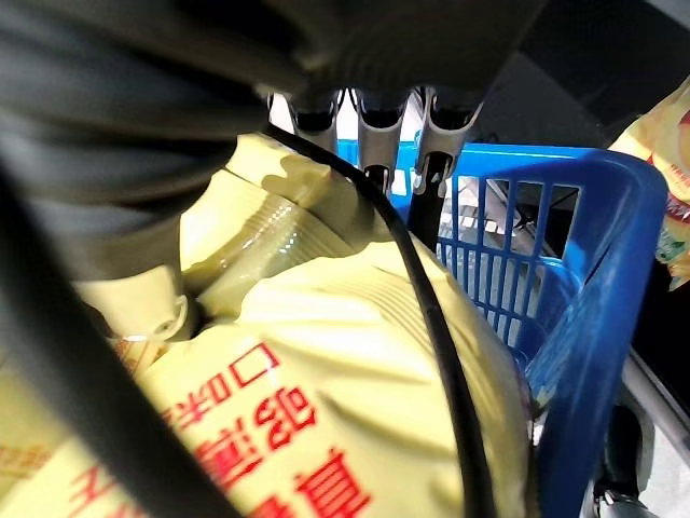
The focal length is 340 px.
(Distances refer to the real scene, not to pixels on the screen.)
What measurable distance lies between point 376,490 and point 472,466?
21mm

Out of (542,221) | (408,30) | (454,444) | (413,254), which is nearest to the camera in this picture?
(408,30)

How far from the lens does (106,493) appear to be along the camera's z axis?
0.081 m

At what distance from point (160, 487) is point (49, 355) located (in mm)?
36

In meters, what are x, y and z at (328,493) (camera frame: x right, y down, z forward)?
(0.000, 0.051, 0.079)

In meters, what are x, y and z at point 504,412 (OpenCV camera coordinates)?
(0.045, 0.035, 0.087)

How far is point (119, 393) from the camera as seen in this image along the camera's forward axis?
6.5 centimetres

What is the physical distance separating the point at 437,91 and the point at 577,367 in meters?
0.106

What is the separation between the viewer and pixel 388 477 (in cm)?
7.6

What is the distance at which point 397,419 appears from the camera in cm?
8.1

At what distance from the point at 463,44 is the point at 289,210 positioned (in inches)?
2.64

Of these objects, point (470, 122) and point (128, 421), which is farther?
point (470, 122)

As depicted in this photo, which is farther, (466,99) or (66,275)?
(466,99)

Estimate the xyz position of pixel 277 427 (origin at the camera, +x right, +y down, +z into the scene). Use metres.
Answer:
(-0.013, 0.038, 0.086)

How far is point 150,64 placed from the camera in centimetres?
5.3

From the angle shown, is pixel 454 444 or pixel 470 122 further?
pixel 470 122

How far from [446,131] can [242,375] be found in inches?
4.06

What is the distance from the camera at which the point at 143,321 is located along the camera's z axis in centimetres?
10.4

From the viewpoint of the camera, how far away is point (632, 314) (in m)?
0.122

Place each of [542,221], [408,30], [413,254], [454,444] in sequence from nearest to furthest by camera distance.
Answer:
[408,30] → [454,444] → [413,254] → [542,221]

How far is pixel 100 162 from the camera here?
0.061m

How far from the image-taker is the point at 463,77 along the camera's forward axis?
0.075 m

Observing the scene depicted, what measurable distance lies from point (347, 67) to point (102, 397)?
7.4 centimetres
